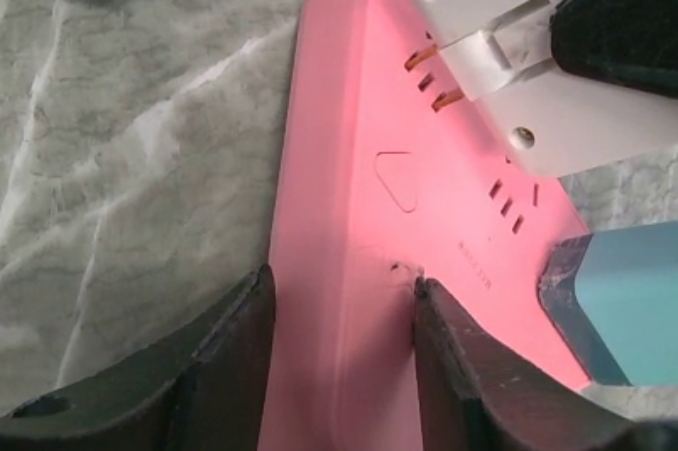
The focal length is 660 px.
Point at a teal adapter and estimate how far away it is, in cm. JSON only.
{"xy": [660, 299], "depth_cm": 16.0}
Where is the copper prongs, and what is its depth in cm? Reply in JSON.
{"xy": [421, 58], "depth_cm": 16.6}
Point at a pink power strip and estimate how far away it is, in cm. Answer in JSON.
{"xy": [339, 206], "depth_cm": 14.6}
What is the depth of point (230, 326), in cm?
10.8
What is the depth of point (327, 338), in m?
0.14
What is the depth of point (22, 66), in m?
0.15
